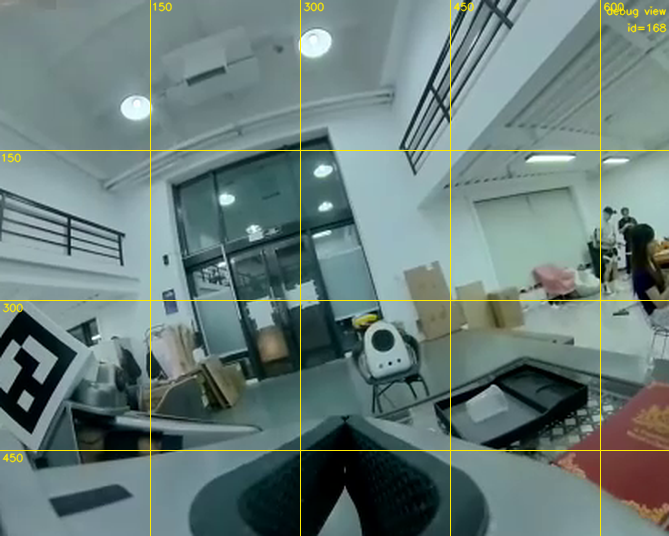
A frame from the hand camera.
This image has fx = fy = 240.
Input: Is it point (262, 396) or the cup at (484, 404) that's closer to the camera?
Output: The cup at (484, 404) is the nearer one.
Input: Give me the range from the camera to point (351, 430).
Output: It's 0.09m away.
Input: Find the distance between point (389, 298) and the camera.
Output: Estimated at 4.12m.
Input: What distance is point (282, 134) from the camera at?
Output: Its depth is about 4.64m.
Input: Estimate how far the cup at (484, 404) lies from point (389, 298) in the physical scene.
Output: ~3.74m
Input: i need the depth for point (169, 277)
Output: Its depth is about 4.23m.
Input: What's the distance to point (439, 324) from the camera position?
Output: Somewhere near 3.76m.
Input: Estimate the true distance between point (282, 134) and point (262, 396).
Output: About 4.79m.
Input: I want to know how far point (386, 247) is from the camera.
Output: It's about 4.27m away.
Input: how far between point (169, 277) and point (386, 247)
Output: Close to 4.14m.
